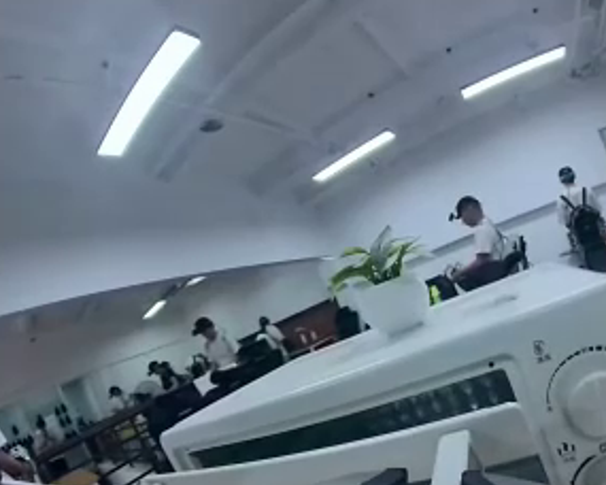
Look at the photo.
[request] how far away is the spot at pixel (407, 92) from the camera in this shot
[reply] 3.82 meters
[request] how far away is the spot at pixel (154, 175) from the camera in this shot
[reply] 4.07 meters
[request] how far away is the spot at pixel (409, 232) from the camera in this shot
[reply] 4.66 meters
[request] how far away is the spot at pixel (196, 464) from the camera in this shot
[reply] 0.29 meters
